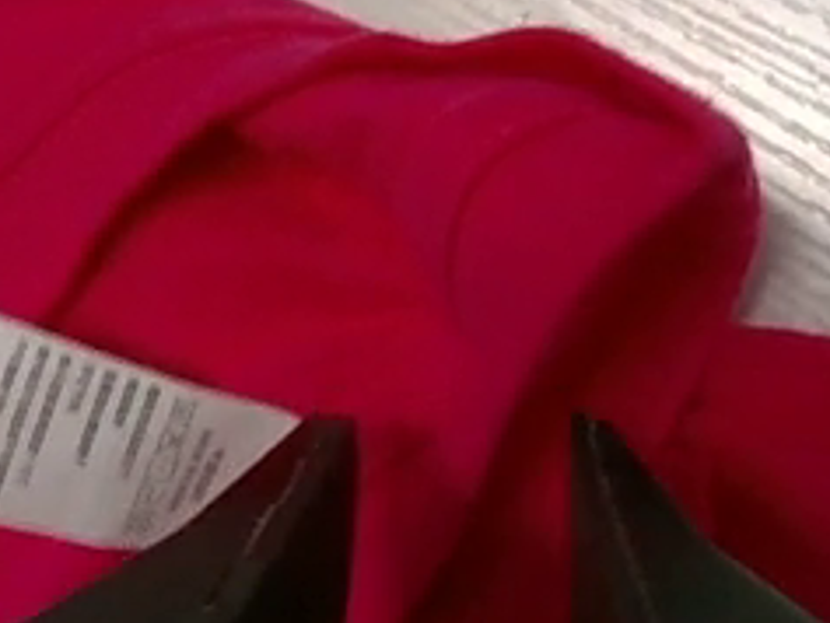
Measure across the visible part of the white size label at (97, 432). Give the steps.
Physical size ≈ 2.3 cm
Edges: (62, 536), (122, 361)
Apparent size = √((122 - 62)² + (536 - 361)²) = 185 px
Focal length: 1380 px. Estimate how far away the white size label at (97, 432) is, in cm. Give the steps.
Depth = focal length × physical size / apparent size = 1380 × 2.3 / 185 = 17.2 cm
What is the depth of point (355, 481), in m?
0.15
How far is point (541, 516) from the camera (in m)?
0.16
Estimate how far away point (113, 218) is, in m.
0.17
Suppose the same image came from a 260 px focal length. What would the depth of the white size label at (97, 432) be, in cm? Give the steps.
Depth = focal length × physical size / apparent size = 260 × 2.3 / 185 = 3.2 cm
